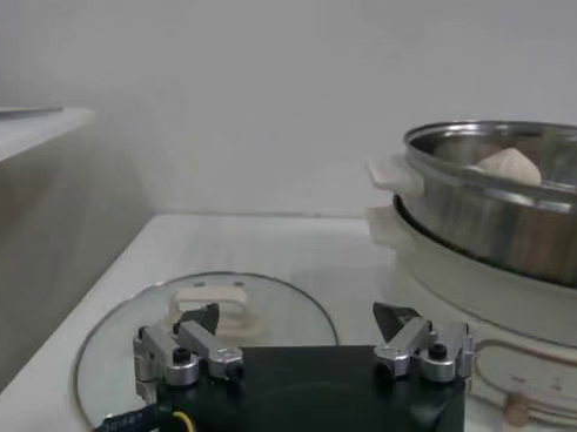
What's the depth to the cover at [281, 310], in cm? The cover at [281, 310] sits 48.2 centimeters from the camera.
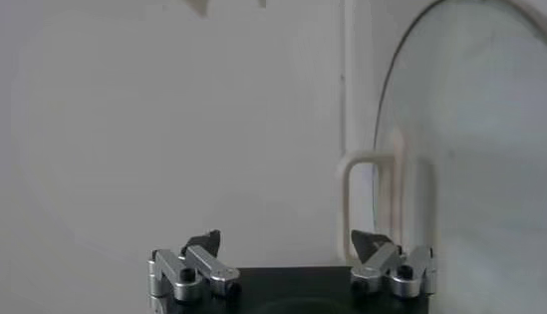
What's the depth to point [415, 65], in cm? Point [415, 65] sits 26.0 centimeters from the camera.
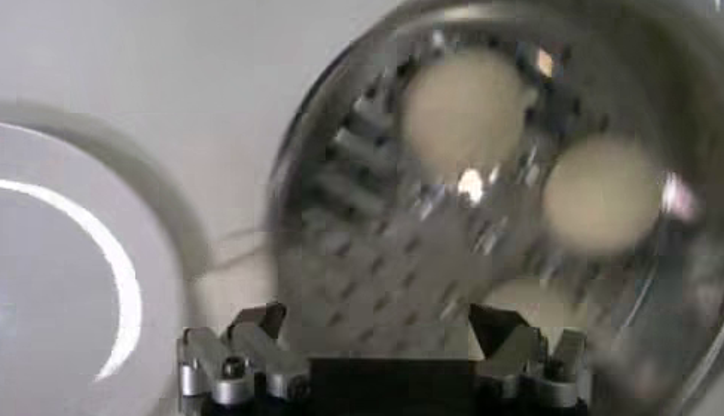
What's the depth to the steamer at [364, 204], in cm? The steamer at [364, 204] sits 31.2 centimeters from the camera.
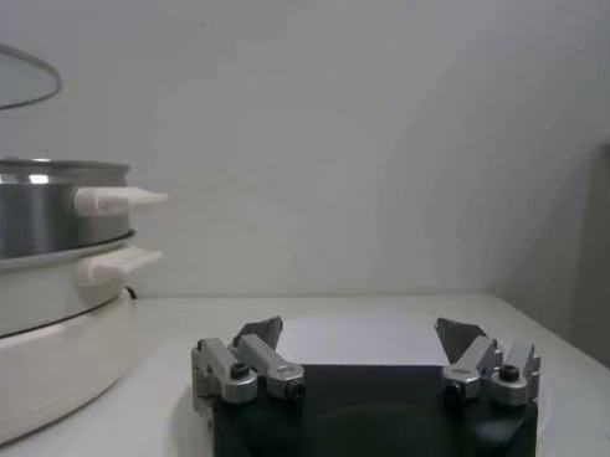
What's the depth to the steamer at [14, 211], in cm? The steamer at [14, 211] sits 31.6 centimeters from the camera.
